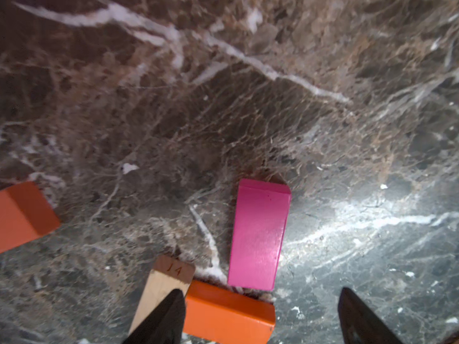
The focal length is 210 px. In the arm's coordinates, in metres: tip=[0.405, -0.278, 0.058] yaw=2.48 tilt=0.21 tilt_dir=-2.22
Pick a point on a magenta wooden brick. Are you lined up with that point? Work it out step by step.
Magenta wooden brick: pixel (263, 198)
Spot straight below the gripper: (259, 260)
Offset right in the picture ≈ 0.002 m
Offset up in the picture ≈ 0.035 m
Picture right, in the arm's axes = (cos(yaw), sin(yaw)) = (cos(2.48), sin(2.48)) = (-0.789, 0.614)
Picture up, in the arm's axes = (-sin(yaw), cos(yaw)) = (-0.614, -0.789)
Move = offset right × picture right + offset up × picture up = 0.002 × (-0.789, 0.614) + 0.035 × (-0.614, -0.789) = (-0.023, -0.026) m
New position = tip + move = (0.405, -0.278) + (-0.023, -0.026) = (0.382, -0.304) m
Distance to move = √((-0.023)² + (-0.026)²) = 0.035 m
Lined up (within 0.02 m)? 0.035 ≥ 0.02, so no
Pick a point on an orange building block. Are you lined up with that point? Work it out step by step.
Orange building block: pixel (228, 319)
Spot straight below the gripper: (259, 260)
Offset right in the picture ≈ -0.020 m
Offset up in the picture ≈ -0.042 m
Picture right, in the arm's axes = (cos(yaw), sin(yaw)) = (cos(2.48), sin(2.48)) = (-0.789, 0.614)
Picture up, in the arm's axes = (-sin(yaw), cos(yaw)) = (-0.614, -0.789)
Move = offset right × picture right + offset up × picture up = -0.020 × (-0.789, 0.614) + (-0.042) × (-0.614, -0.789) = (0.042, 0.021) m
New position = tip + move = (0.405, -0.278) + (0.042, 0.021) = (0.447, -0.257) m
Distance to move = √(0.042² + 0.021²) = 0.047 m
Lined up (within 0.02 m)? 0.047 ≥ 0.02, so no
